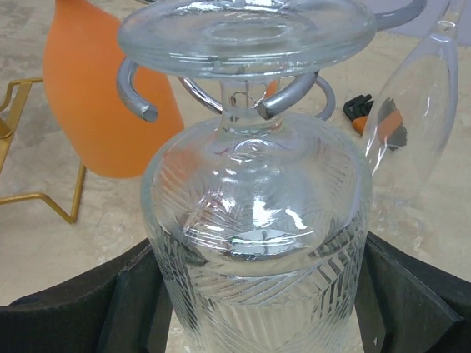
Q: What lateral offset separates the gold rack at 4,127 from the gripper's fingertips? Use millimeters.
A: 231 to the left
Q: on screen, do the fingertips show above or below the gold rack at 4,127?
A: below
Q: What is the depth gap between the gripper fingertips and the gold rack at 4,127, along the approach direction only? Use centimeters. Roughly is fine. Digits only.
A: 15
